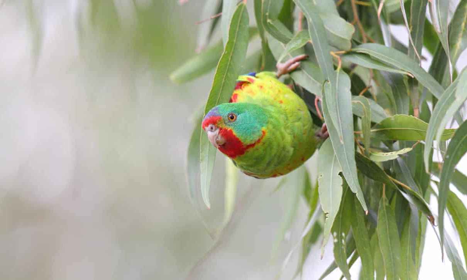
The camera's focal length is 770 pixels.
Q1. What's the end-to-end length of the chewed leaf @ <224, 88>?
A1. 5.2 in

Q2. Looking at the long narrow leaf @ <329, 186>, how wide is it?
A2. 0.6 in

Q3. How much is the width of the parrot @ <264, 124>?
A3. 3.0 in

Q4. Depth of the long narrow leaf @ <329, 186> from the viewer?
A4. 18.4 in

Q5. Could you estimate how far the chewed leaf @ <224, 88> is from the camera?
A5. 19.7 in

